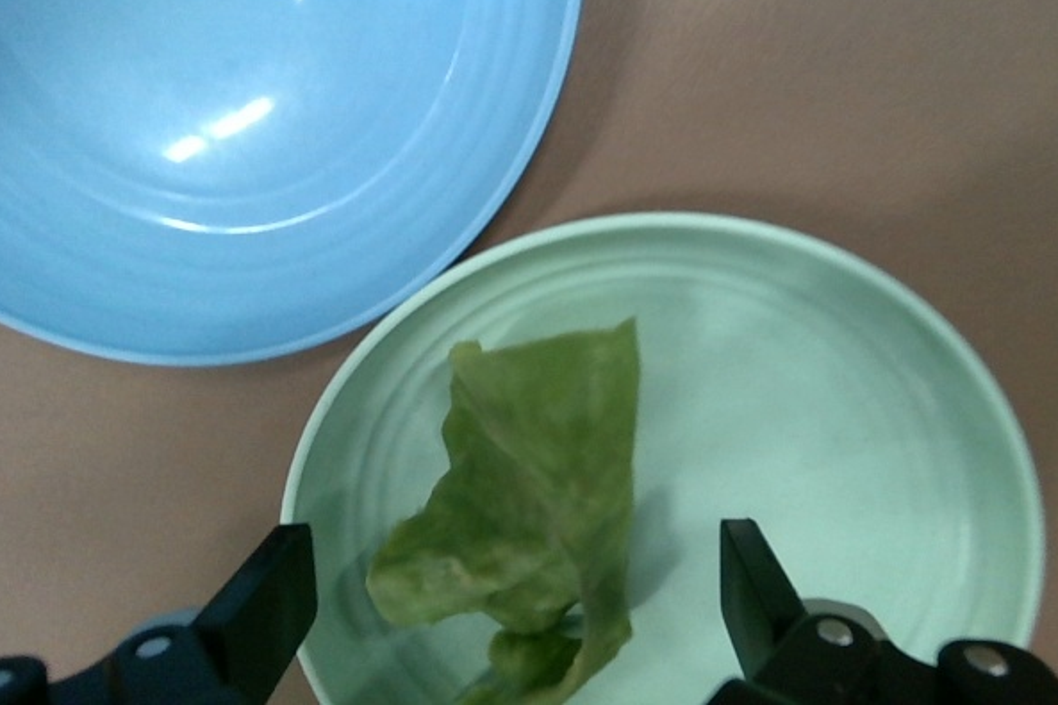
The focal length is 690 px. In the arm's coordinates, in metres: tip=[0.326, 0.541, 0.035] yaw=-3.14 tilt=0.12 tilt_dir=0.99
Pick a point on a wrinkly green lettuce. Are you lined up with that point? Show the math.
Wrinkly green lettuce: at (525, 511)
Where the gripper would land: (520, 521)
Error right in the image: about 0.002 m
Error up in the image: about 0.003 m
Image right, in the arm's axes = (cos(yaw), sin(yaw)) = (cos(-3.14), sin(-3.14)) = (-1.000, -0.002)
Image up, in the arm's axes = (-sin(yaw), cos(yaw)) = (0.002, -1.000)
Move = error right * image right + error up * image up = 0.002 * (-1.000, -0.002) + 0.003 * (0.002, -1.000) = (-0.002, -0.003) m
Target = tip + move = (0.326, 0.541) + (-0.002, -0.003) = (0.324, 0.538) m
Distance to move = sqrt((-0.002)^2 + (-0.003)^2) = 0.004 m
Lined up (within 0.02 m)? 0.004 < 0.02, so yes
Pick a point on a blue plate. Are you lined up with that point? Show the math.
Blue plate: at (259, 61)
Where the gripper would land: (520, 521)
Error right in the image: about -0.067 m
Error up in the image: about 0.111 m
Image right, in the arm's axes = (cos(yaw), sin(yaw)) = (cos(-3.14), sin(-3.14)) = (-1.000, -0.002)
Image up, in the arm's axes = (-sin(yaw), cos(yaw)) = (0.002, -1.000)
Move = error right * image right + error up * image up = -0.067 * (-1.000, -0.002) + 0.111 * (0.002, -1.000) = (0.067, -0.111) m
Target = tip + move = (0.326, 0.541) + (0.067, -0.111) = (0.393, 0.430) m
Distance to move = sqrt(0.067^2 + (-0.111)^2) = 0.130 m
Lined up (within 0.02 m)? 0.130 >= 0.02, so no
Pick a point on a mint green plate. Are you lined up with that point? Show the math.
Mint green plate: at (846, 420)
Where the gripper would land: (520, 521)
Error right in the image: about 0.085 m
Error up in the image: about 0.017 m
Image right, in the arm's axes = (cos(yaw), sin(yaw)) = (cos(-3.14), sin(-3.14)) = (-1.000, -0.002)
Image up, in the arm's axes = (-sin(yaw), cos(yaw)) = (0.002, -1.000)
Move = error right * image right + error up * image up = 0.085 * (-1.000, -0.002) + 0.017 * (0.002, -1.000) = (-0.085, -0.017) m
Target = tip + move = (0.326, 0.541) + (-0.085, -0.017) = (0.241, 0.524) m
Distance to move = sqrt((-0.085)^2 + (-0.017)^2) = 0.087 m
Lined up (within 0.02 m)? 0.087 >= 0.02, so no
